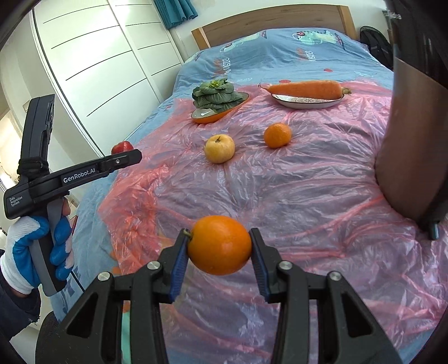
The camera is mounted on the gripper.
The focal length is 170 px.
* **the smooth orange fruit @ (220, 245) est. width:** 3.6cm
* **camera range to the yellow apple @ (220, 147):** 27.5cm
* **required jaw opening for the yellow apple @ (220, 147):** 5.1cm
* **the small orange @ (277, 135) depth:** 24.6cm
